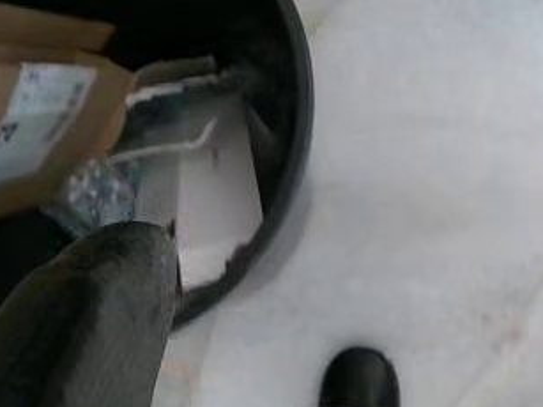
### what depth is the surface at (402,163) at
661 millimetres

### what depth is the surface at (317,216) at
668 millimetres

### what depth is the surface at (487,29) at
662 millimetres

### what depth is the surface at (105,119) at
552 millimetres

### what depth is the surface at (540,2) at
653 millimetres

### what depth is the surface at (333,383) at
632 millimetres

